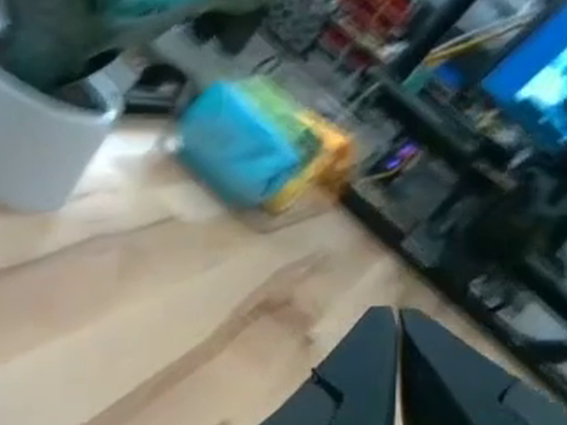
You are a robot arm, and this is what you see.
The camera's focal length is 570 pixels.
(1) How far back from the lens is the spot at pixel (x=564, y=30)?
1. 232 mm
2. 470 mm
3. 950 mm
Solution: 3
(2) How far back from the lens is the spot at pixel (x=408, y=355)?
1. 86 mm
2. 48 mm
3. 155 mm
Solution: 1
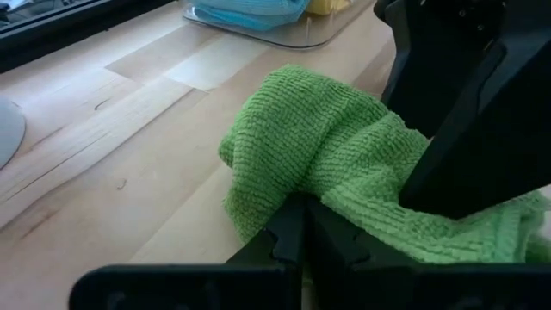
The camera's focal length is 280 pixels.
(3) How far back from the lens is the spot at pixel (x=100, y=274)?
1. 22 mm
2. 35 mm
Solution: 2
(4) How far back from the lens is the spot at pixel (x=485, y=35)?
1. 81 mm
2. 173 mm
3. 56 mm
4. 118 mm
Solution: 4
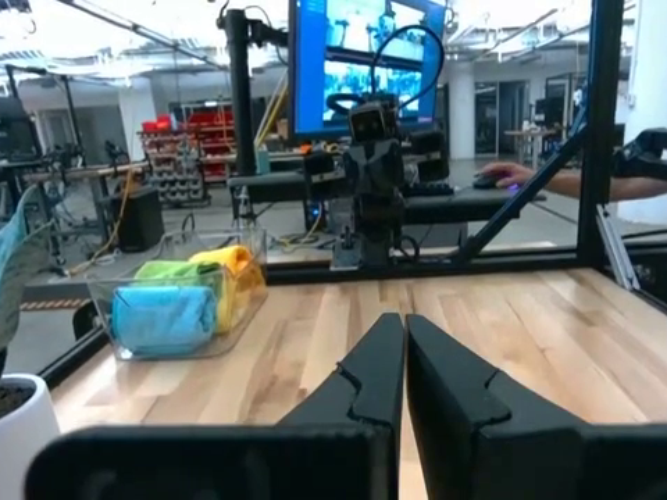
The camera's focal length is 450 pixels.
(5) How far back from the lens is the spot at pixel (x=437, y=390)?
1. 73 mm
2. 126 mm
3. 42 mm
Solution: 1
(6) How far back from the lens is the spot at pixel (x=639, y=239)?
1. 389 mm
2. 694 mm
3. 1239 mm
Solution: 2
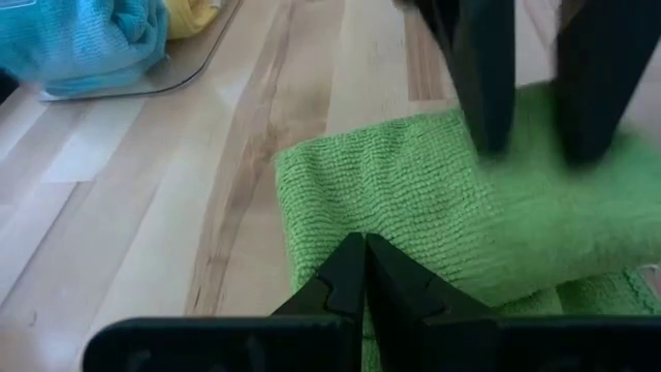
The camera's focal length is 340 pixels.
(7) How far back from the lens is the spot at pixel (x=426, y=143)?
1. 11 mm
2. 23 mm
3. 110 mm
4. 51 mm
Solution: 3
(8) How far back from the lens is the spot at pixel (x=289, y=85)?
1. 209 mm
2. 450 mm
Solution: 1
